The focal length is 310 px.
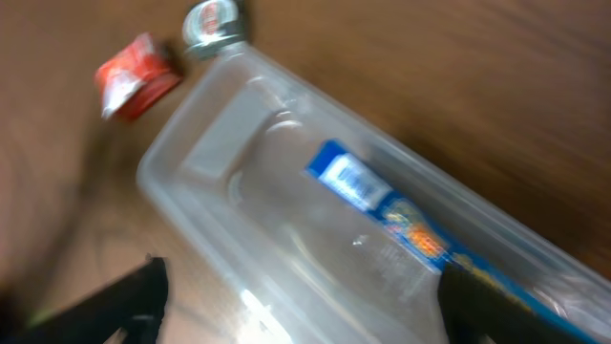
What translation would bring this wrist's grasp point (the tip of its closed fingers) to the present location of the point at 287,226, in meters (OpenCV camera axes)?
(-0.014, 0.019, 0.201)

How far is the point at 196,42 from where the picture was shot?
0.347 metres

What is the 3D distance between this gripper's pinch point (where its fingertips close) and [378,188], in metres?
0.090

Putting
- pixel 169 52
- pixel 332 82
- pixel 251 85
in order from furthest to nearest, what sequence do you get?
pixel 169 52, pixel 332 82, pixel 251 85

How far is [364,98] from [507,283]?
20.0 cm

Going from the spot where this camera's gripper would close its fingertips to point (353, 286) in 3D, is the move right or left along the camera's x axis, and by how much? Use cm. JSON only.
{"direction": "right", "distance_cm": 4.4}

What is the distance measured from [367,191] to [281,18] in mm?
263

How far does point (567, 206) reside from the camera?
23.2cm

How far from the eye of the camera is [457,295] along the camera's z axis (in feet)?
0.272

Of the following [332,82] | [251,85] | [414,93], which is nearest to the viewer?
[251,85]

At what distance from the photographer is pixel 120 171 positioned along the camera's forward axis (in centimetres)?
37.6

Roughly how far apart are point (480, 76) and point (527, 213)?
122 millimetres

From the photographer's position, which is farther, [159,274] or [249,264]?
[249,264]

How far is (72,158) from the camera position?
40.7cm

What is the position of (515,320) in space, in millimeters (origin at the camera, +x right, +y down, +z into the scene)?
(43, 30, 62)

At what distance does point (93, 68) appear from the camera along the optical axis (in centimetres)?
43.1

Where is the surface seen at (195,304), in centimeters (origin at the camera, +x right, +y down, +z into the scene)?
(-10.8, 13.4, 30.9)

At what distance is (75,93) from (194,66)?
19.7 centimetres

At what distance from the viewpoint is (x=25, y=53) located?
0.488 metres

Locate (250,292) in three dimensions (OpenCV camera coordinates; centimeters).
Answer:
(-5.0, 11.6, 29.5)

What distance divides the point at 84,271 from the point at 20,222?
141mm

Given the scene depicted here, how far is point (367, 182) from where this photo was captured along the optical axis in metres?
0.173

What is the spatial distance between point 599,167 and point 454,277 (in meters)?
0.234

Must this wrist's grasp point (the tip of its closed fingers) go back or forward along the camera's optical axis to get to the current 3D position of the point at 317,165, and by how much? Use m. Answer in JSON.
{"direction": "forward", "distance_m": 0.093}

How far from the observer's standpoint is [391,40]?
30.3cm

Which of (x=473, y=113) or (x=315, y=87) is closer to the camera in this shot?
(x=473, y=113)
